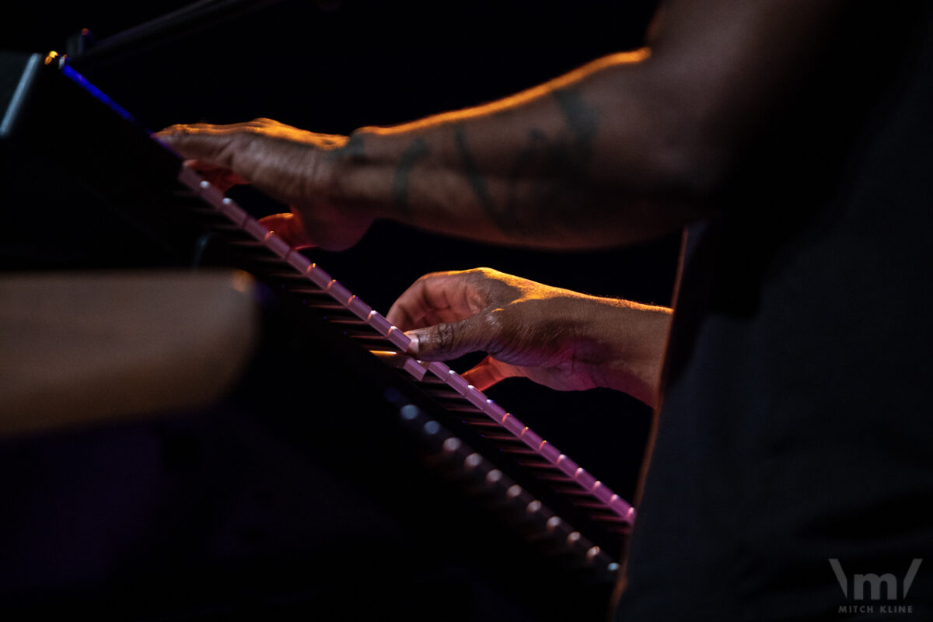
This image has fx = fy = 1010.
how far away is the piano keyboard at pixel (428, 379) from pixel (913, 8)
Around 443 mm.
Estimate the real-world distance between pixel (106, 207) and pixel (321, 161).
roughly 164 mm
Depth-wise, the piano keyboard at pixel (428, 379) or pixel (106, 207): which comes first?
pixel (106, 207)
Please identify which of pixel (321, 161) and pixel (913, 8) is nearest the camera.
Looks like pixel (913, 8).
Pixel (672, 99) is how far from the camera?
601 mm.
